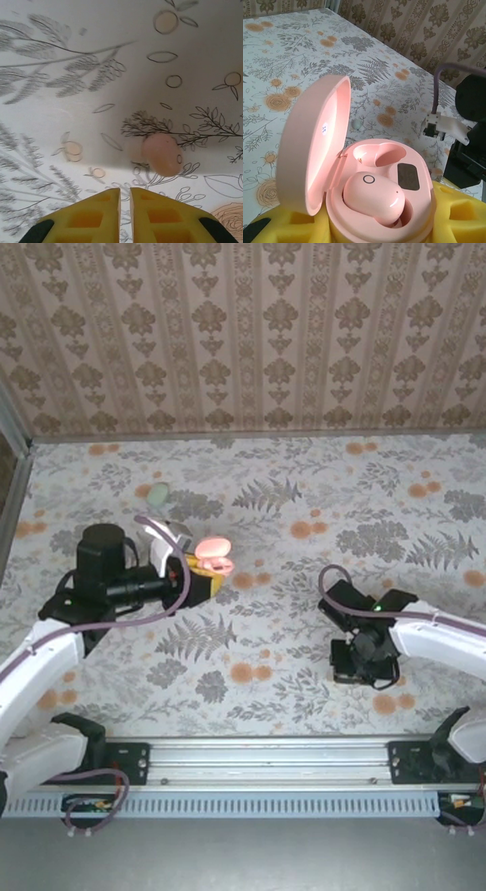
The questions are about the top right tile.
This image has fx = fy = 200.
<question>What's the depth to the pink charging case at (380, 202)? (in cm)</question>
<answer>7 centimetres, roughly.</answer>
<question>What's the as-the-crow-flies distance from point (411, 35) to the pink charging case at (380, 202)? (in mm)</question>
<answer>Around 748 millimetres, point to point.</answer>
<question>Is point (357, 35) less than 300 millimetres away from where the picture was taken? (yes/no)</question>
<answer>No</answer>
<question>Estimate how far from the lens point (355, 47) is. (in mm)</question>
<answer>Depth: 622 millimetres.</answer>
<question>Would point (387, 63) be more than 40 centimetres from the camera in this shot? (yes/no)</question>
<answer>Yes</answer>
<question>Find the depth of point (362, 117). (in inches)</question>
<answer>Close to 17 inches.</answer>
